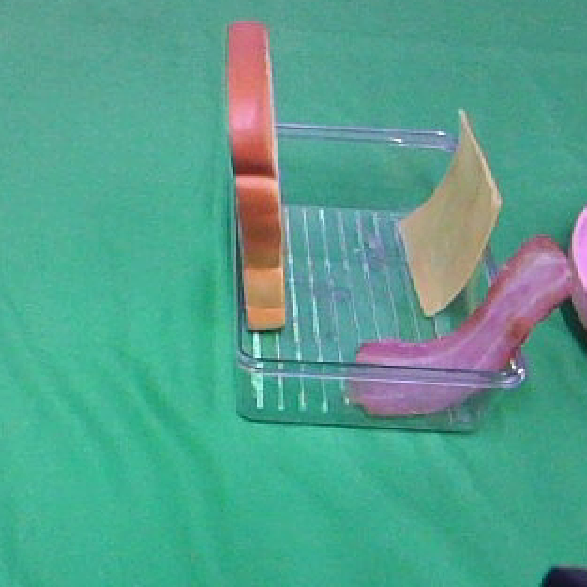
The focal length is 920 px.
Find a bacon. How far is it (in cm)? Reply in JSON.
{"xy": [533, 282], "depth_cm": 43.0}
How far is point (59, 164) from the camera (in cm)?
59.2
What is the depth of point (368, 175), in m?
0.579
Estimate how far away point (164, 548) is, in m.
0.414
